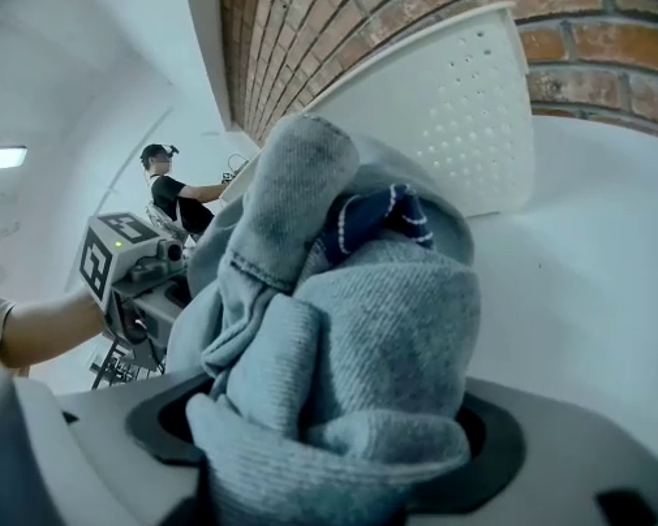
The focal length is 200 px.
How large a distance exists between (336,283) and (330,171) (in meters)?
0.06

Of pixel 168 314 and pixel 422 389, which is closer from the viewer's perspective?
pixel 422 389

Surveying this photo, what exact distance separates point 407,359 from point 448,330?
0.089 feet

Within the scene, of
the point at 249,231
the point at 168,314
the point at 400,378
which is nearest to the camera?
the point at 400,378

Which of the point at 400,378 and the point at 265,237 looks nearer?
the point at 400,378

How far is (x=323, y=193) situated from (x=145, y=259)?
0.19m

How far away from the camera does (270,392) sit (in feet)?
0.23

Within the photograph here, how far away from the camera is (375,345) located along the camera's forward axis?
0.248 feet

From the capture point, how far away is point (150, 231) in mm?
181

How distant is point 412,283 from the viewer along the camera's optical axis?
82 mm

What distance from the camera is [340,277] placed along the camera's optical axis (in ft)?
0.29

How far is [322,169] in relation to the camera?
9.2cm

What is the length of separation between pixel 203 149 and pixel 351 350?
269.8 cm

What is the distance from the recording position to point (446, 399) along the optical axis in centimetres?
7.4

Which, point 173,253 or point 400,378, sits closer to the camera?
point 400,378

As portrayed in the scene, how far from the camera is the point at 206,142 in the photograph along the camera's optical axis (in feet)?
6.14

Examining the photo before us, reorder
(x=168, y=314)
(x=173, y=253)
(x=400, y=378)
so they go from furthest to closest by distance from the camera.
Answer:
(x=173, y=253)
(x=168, y=314)
(x=400, y=378)

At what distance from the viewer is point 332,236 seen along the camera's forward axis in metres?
0.10

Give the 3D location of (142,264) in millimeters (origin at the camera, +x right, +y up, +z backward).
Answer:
(-178, 1, -144)

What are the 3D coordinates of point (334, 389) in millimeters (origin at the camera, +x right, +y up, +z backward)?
(3, -53, -73)

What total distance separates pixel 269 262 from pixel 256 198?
0.03m

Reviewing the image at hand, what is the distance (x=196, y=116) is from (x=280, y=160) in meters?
2.73

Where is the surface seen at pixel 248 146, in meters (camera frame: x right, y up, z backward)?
(-0.914, 1.359, -2.002)
